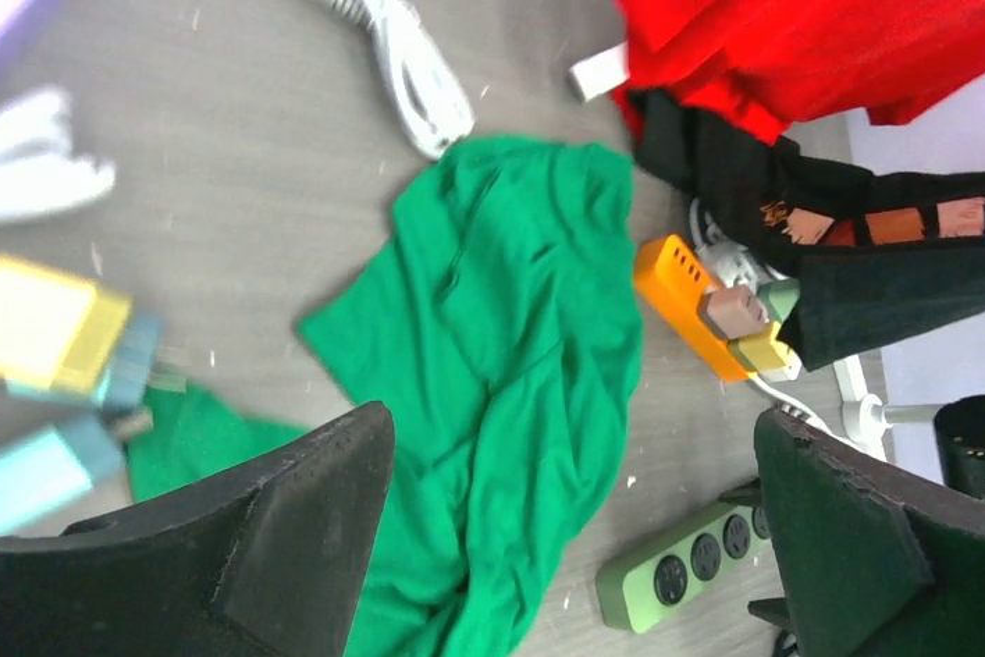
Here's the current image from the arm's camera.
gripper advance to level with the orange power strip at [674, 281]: 11.0 inches
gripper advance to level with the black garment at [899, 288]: 6.9 inches
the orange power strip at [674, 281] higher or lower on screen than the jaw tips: higher
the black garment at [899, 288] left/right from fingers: right by 7.8 inches
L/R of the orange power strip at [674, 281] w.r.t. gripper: right
